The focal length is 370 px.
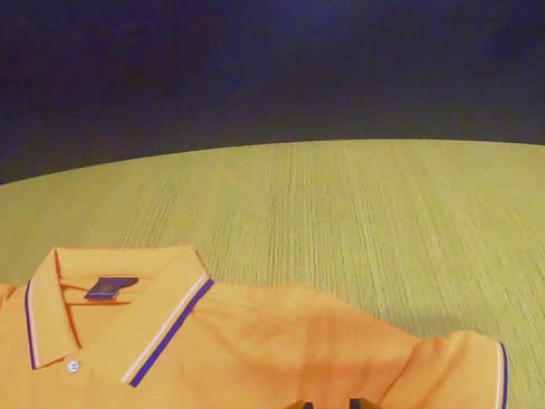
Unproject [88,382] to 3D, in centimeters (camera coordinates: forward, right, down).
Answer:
(19.5, -13.4, 12.9)

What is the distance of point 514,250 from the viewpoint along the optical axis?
0.249 metres

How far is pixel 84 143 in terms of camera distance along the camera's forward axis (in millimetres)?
434

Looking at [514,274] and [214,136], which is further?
[214,136]

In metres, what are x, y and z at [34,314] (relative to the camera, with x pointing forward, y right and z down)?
(0.243, -0.208, 0.092)

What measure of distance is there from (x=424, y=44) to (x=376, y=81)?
72mm

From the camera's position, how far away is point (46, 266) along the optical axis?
0.283m

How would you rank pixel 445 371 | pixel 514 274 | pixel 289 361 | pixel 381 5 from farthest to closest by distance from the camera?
pixel 381 5 > pixel 514 274 > pixel 289 361 > pixel 445 371

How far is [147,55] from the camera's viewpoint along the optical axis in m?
0.352

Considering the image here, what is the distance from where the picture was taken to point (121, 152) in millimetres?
444

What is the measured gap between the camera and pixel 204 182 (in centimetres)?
38.2

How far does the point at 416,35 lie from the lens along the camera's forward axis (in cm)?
31.6

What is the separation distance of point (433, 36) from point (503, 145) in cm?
18.6

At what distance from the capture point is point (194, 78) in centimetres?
37.3

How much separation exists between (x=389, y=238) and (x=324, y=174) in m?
0.115

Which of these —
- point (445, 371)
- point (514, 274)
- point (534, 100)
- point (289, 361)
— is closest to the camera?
point (445, 371)

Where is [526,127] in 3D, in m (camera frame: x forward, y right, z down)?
(0.367, 0.315, -0.127)

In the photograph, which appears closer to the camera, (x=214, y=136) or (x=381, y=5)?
(x=381, y=5)

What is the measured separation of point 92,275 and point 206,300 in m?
0.115

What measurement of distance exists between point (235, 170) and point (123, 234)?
142mm

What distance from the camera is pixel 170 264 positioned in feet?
0.912

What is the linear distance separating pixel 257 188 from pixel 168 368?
0.705ft

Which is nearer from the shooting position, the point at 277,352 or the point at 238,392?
the point at 238,392
